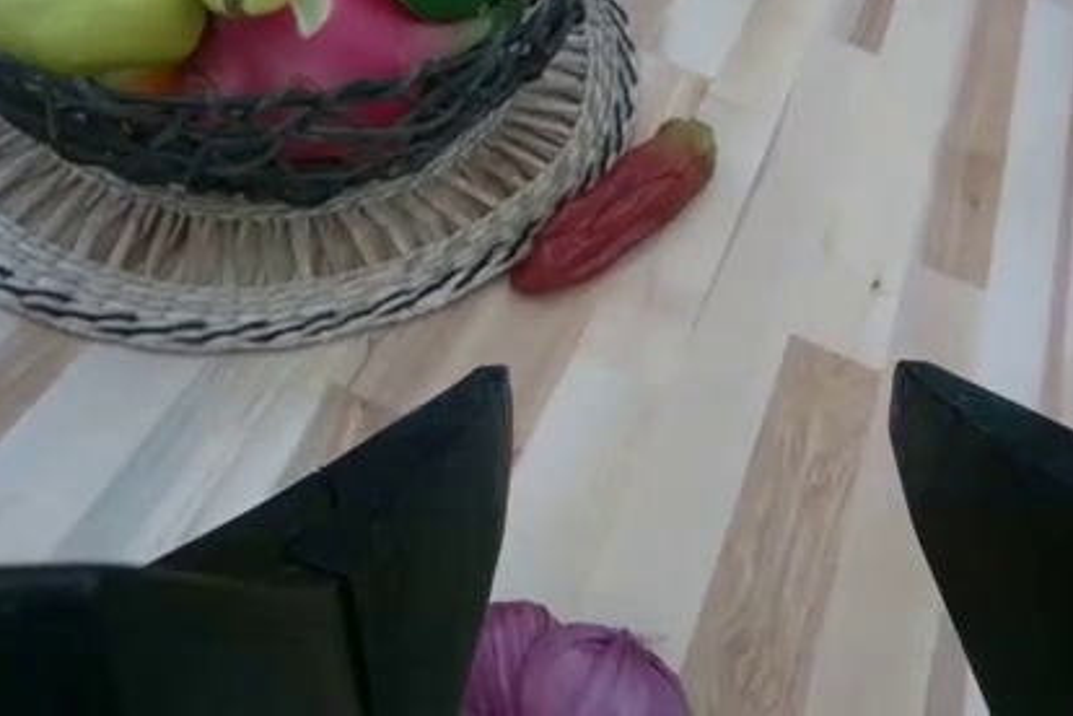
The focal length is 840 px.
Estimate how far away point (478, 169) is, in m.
0.418
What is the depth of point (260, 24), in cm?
31.4
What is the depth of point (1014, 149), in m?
0.505
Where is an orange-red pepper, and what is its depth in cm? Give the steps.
Pixel: (636, 198)
Edges: (594, 185), (640, 242)
Apparent span = √((640 - 594)² + (242 - 185)²) = 73 px
Actual span ≈ 3.4 cm
Distance from the camera = focal length × actual span / apparent span = 840 × 3.4 / 73 = 39.1 cm
